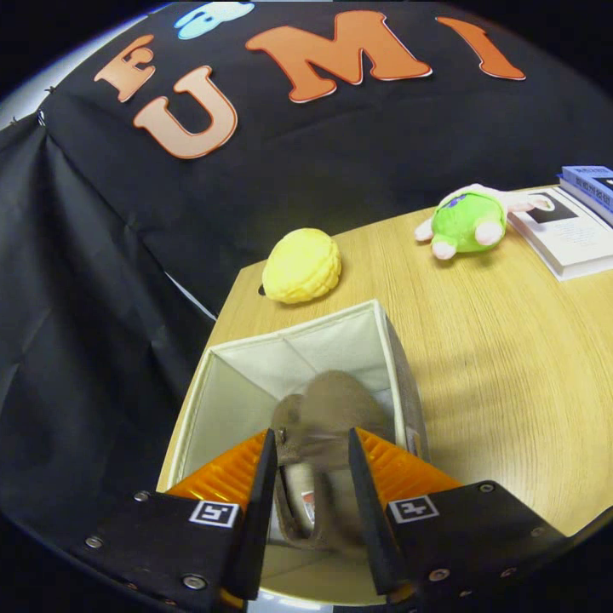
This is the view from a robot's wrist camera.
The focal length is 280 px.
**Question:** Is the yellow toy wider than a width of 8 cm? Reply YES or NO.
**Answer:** YES.

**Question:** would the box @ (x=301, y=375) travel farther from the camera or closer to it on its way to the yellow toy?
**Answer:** Farther.

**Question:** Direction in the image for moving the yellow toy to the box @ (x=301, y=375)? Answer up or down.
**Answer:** Down.

